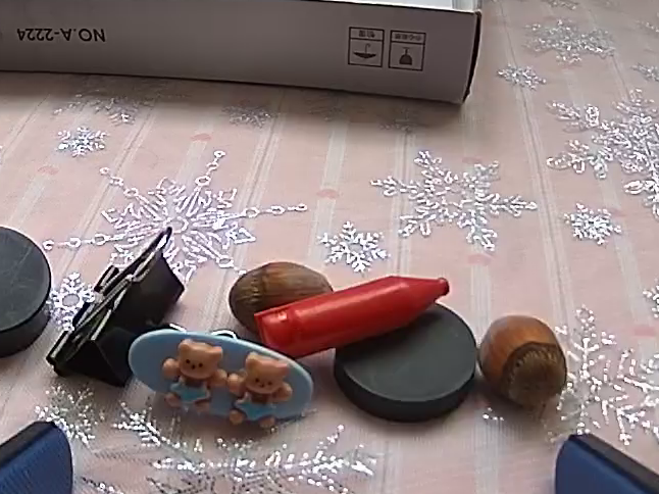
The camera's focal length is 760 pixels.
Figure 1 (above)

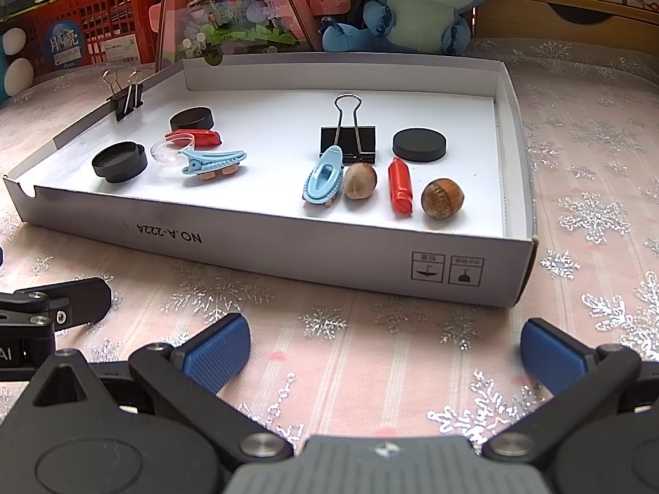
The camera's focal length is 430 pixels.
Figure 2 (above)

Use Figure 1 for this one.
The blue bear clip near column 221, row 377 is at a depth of 15.9 centimetres.
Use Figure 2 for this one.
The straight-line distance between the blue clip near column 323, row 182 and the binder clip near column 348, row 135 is 4.6 centimetres.
